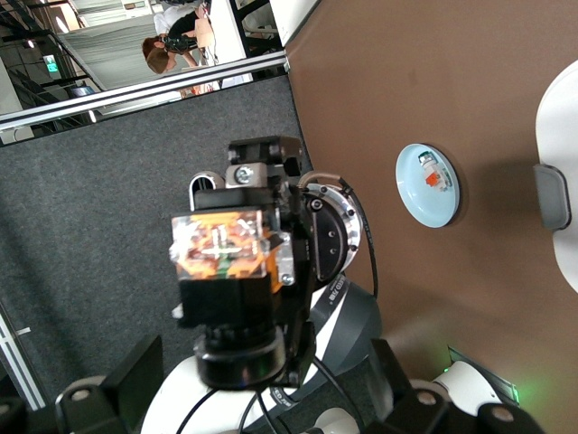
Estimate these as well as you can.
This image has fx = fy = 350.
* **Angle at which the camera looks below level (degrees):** 14°
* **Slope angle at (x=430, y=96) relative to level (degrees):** 0°
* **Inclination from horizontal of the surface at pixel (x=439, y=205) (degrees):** 1°
